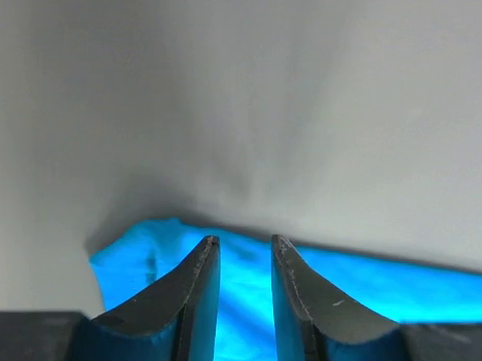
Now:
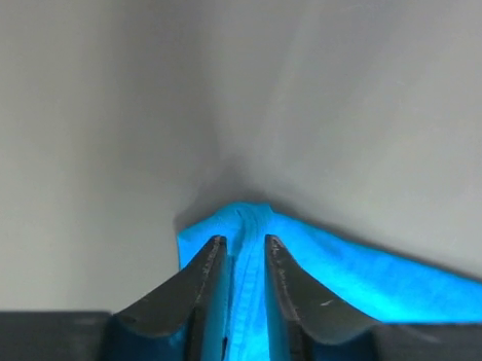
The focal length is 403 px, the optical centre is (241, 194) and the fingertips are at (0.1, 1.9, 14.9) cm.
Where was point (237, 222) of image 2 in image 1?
[155, 237]
